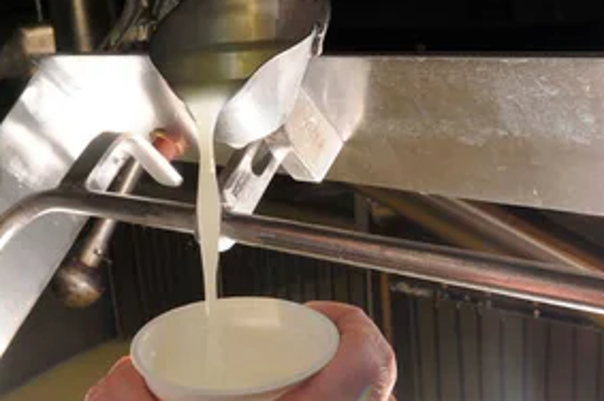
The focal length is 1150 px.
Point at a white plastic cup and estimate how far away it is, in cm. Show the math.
Location: (246, 376)
Endpoints: (144, 376), (338, 335)
Size in the image = sqrt((338 - 144)**2 + (376 - 335)**2) = 198 px
Actual size ~ 8.6 cm
Depth = focal length * actual size / size in the image = 1150 * 8.6 / 198 = 49.9 cm
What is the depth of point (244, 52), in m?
0.60
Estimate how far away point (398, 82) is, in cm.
59.1
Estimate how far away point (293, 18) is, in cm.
61.2
